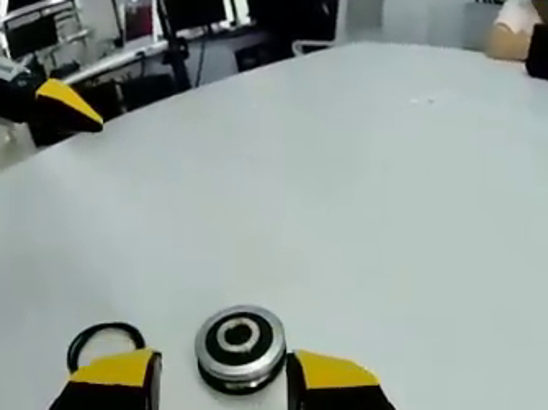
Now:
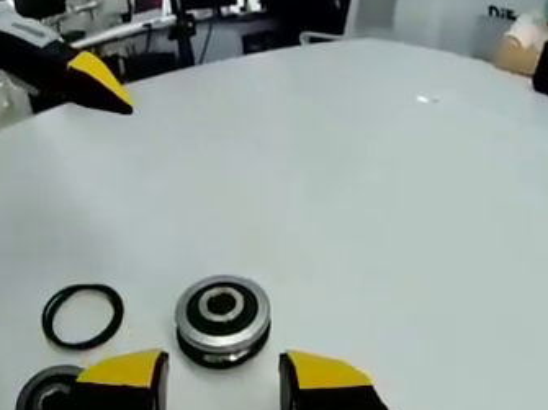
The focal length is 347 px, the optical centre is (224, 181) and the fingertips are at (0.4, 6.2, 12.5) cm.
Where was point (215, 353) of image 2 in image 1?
[235, 381]
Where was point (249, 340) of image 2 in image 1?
[267, 366]
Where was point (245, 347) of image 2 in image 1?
[263, 373]
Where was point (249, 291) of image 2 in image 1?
[264, 320]
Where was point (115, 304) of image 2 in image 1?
[136, 340]
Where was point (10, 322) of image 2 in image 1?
[35, 362]
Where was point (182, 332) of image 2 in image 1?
[203, 363]
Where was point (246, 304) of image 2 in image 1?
[261, 333]
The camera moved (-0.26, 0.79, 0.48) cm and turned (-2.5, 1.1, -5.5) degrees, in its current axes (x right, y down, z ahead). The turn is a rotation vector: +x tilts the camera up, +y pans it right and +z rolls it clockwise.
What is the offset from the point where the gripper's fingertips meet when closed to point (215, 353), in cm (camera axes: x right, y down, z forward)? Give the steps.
Match in image 1: (235, 381)
Lens distortion: too large to triangulate
Depth ~ 13.3 cm
Right of the camera ~ -0.4 cm
Down from the camera ~ 7.2 cm
Offset = (right, down, depth) - fingertips = (-0.4, 7.2, 13.3) - (0.4, 6.2, 12.5) = (-0.8, 1.0, 0.8) cm
Between the fingers? maybe
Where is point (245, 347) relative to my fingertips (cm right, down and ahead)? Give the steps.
Match in image 1: (263, 373)
Lens distortion: too large to triangulate
Depth ~ 13.4 cm
Right of the camera ~ 0.9 cm
Down from the camera ~ 7.0 cm
Offset = (right, down, depth) - fingertips = (0.9, 7.0, 13.4) - (0.4, 6.2, 12.5) = (0.5, 0.8, 0.9) cm
Between the fingers? maybe
